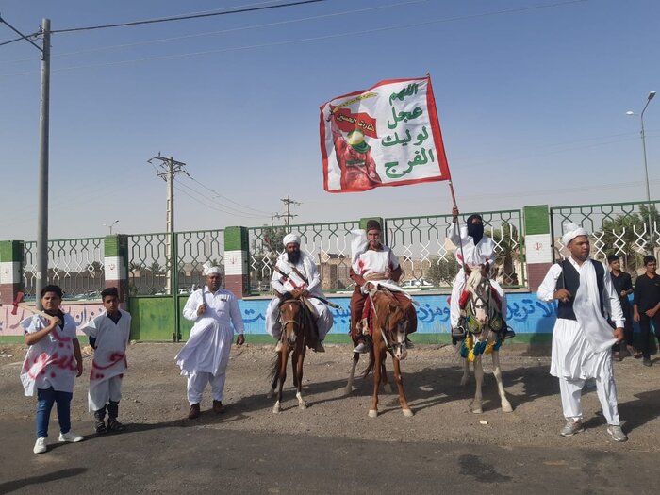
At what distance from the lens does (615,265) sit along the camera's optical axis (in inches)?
333

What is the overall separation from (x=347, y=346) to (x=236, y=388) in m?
3.31

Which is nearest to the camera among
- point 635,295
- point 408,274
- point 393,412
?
point 393,412

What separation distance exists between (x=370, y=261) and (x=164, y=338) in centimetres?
719

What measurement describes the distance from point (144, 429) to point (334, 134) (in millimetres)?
4521

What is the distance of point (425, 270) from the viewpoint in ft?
33.7

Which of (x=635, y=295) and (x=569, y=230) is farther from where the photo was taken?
(x=635, y=295)

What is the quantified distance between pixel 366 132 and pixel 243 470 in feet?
14.7

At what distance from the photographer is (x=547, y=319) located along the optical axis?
9.38m

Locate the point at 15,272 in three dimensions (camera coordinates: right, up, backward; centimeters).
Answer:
(-836, -68, -1333)

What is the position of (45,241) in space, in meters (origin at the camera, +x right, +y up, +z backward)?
(-5.93, 0.12, -10.45)

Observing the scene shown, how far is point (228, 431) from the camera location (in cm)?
573

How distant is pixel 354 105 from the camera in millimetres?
6957

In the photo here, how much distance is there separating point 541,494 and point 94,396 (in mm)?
4735

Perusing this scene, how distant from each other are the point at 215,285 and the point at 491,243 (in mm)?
3745

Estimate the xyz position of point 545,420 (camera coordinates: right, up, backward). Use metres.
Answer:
(2.40, -1.94, -5.59)

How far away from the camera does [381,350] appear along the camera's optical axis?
6168 millimetres

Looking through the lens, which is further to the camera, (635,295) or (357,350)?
(635,295)

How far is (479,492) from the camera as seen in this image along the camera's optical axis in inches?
152

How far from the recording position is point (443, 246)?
33.2ft

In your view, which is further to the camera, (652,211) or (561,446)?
(652,211)

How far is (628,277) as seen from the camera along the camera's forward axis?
337 inches

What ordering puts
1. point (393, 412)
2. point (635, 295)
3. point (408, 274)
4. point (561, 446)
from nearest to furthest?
point (561, 446) < point (393, 412) < point (635, 295) < point (408, 274)
